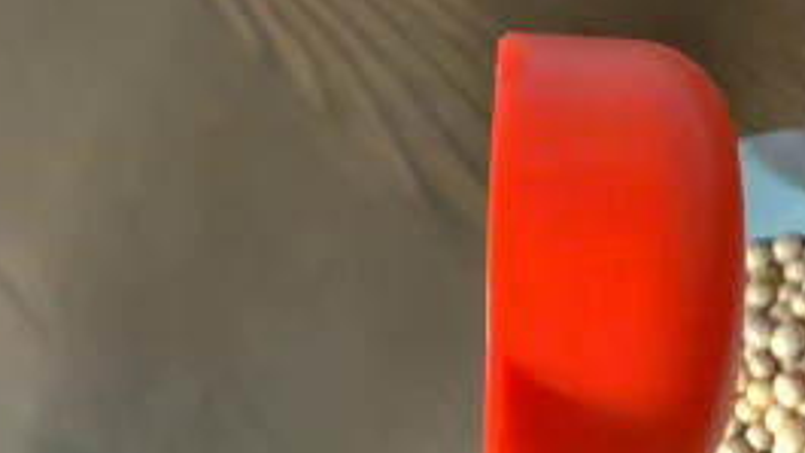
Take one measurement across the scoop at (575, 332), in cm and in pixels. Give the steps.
True span ≈ 2.4 cm
Edge pixels: (488, 330), (737, 338)
Span in the image = √((737 - 488)² + (338 - 330)²) = 249 px
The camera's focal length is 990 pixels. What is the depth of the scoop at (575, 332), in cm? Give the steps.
Depth = focal length × true span / span in the image = 990 × 2.4 / 249 = 9.5 cm
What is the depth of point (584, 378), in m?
0.09
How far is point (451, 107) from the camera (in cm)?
37.0
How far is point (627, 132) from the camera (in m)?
0.09
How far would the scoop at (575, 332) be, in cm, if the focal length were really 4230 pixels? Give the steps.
Depth = focal length × true span / span in the image = 4230 × 2.4 / 249 = 40.8 cm
